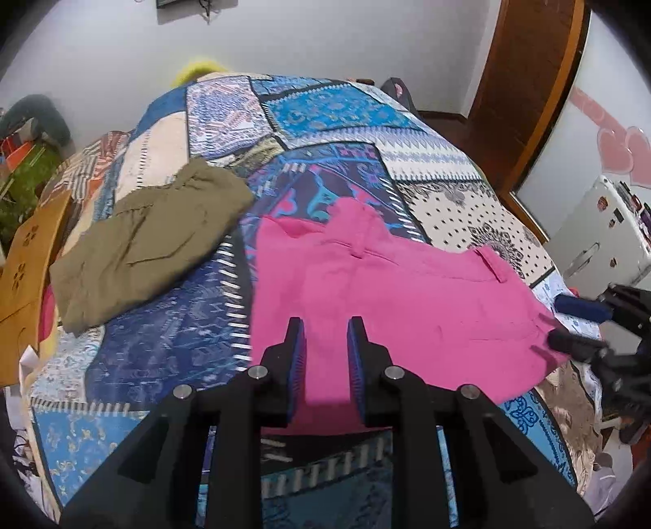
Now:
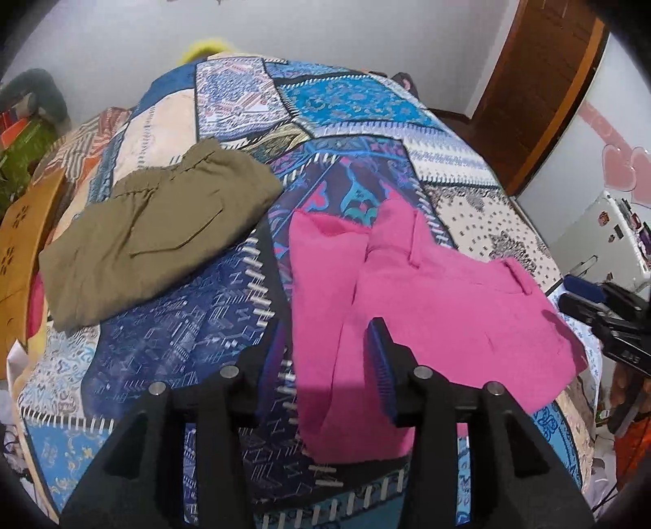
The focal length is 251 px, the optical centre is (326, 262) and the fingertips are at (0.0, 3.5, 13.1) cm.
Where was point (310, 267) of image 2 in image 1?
[274, 266]
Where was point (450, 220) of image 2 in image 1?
[424, 216]
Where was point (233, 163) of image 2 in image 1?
[215, 179]
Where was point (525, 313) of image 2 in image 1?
[497, 302]
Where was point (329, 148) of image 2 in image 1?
[299, 158]
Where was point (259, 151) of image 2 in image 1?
[241, 166]
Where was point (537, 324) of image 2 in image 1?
[511, 312]
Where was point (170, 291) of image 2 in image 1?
[162, 294]
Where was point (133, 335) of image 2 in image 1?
[129, 331]
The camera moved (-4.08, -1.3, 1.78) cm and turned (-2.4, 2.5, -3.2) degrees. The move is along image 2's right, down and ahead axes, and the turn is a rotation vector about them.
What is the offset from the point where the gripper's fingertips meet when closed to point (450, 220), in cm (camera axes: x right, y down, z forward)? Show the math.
Match in image 1: (424, 216)
Lens distortion: too large to triangulate
Estimated depth: about 28.4 cm
Right of the camera: about 15.5 cm
Down from the camera: about -5.2 cm
From the fingertips = (right, down, depth) - fingertips = (15.5, -5.2, 28.4) - (0.0, 3.5, 13.1) = (15.5, -8.7, 15.3) cm
Between the fingers? no
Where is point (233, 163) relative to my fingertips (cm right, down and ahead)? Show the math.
Match in image 1: (215, 179)
Lens distortion: too large to triangulate
Estimated depth: about 25.6 cm
Right of the camera: about -10.6 cm
Down from the camera: about -11.3 cm
From the fingertips = (right, down, depth) - fingertips = (-10.6, -11.3, 25.6) - (0.0, 3.5, 13.1) = (-10.6, -14.8, 12.5) cm
Between the fingers? no
